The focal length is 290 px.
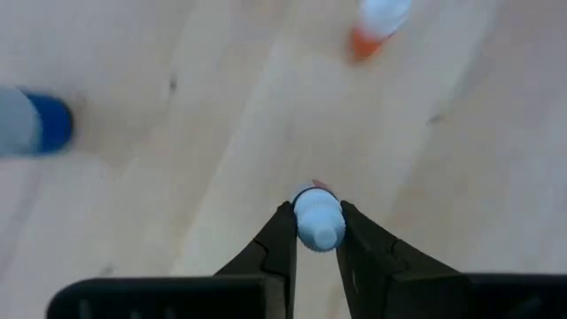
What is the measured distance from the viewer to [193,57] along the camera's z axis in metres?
0.15

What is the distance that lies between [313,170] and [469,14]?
0.11 metres

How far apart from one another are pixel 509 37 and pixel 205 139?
0.547 feet

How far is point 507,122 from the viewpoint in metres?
0.15

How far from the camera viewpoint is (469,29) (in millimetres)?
146

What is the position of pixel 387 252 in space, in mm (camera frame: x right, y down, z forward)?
(24, 21, 67)

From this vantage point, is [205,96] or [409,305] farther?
[205,96]

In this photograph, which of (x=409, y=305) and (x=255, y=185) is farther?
(x=255, y=185)

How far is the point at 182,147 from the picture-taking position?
155 millimetres

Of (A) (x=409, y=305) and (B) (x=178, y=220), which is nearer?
(A) (x=409, y=305)

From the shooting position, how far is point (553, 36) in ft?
0.47

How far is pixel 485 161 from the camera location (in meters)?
0.15

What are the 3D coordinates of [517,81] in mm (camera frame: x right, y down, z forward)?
(120, -42, 147)

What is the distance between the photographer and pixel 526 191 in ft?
0.49

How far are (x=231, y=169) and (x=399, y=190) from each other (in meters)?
0.09

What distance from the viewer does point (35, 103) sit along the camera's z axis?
0.14m

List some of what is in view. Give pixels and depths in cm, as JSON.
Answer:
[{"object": "small bottle", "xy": [316, 217], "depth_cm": 8.6}]

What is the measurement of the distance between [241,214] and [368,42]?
0.11 meters
